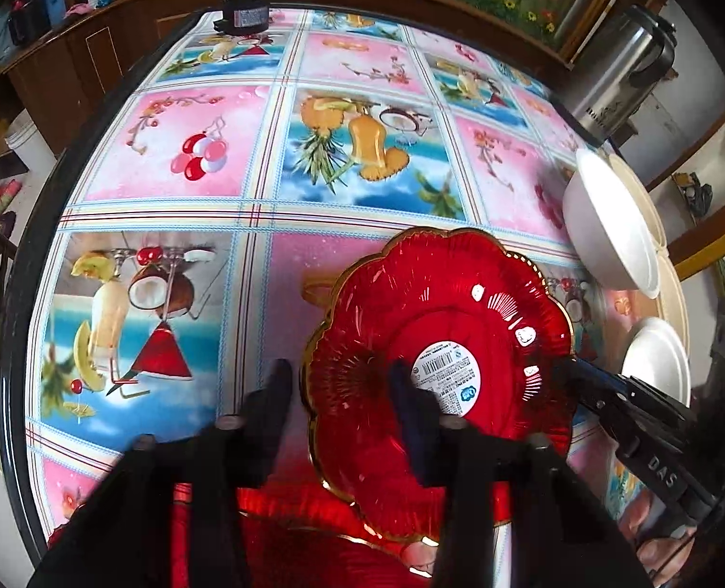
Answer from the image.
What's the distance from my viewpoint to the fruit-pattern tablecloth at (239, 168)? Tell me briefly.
Approximately 16.4 cm.
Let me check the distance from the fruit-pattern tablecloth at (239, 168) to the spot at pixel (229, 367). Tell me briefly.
I'd say 12.2 cm.
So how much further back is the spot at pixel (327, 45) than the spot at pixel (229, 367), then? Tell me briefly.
11.5 cm, approximately.
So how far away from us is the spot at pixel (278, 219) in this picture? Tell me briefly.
It's 15.8 cm away.
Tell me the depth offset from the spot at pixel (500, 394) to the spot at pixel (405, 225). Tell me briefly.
Around 2.6 cm, I think.
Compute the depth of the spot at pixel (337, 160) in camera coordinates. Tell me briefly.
18.3 cm, roughly.
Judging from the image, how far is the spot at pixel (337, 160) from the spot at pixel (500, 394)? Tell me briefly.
~17.9 cm
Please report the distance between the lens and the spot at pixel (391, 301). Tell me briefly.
About 14.3 cm from the camera.
